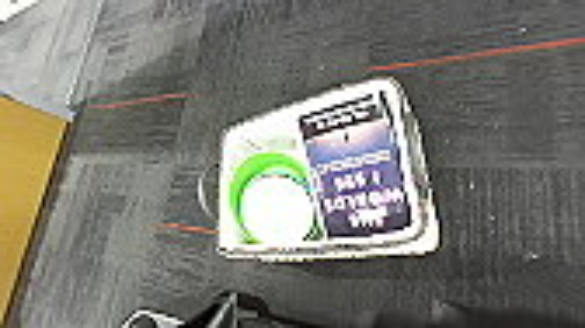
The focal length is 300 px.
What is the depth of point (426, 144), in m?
0.635
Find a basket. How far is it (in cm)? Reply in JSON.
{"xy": [419, 183], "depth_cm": 46.7}
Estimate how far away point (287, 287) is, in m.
0.697
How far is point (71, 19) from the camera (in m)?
1.751
